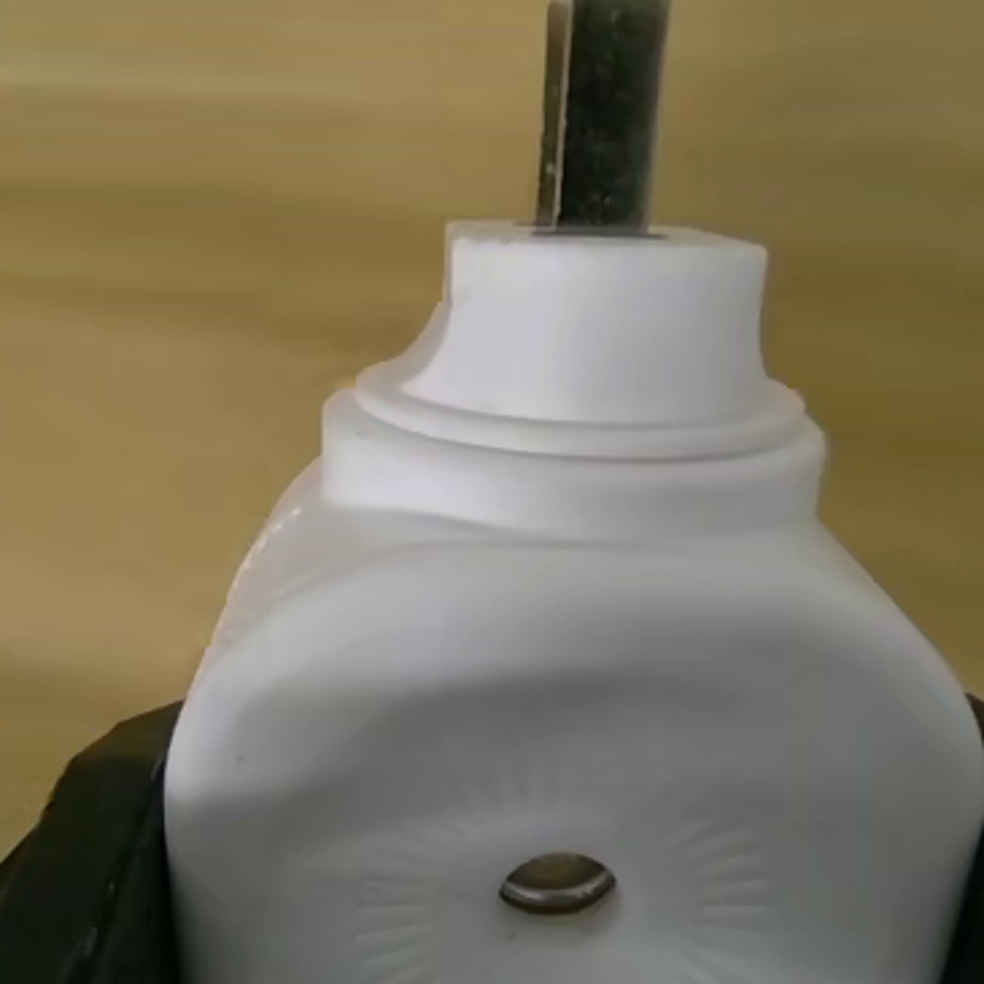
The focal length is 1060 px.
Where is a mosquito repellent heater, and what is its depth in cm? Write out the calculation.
Position in the image: (575, 888)
Opposite edges: (276, 506), (977, 740)
Size in the image = sqrt((977 - 276)^2 + (740 - 506)^2) = 739 px
Physical size: about 5.4 cm
Depth = focal length * physical size / size in the image = 1060 * 5.4 / 739 = 7.7 cm
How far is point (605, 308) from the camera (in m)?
0.06
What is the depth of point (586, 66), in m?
0.07
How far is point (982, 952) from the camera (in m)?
0.07
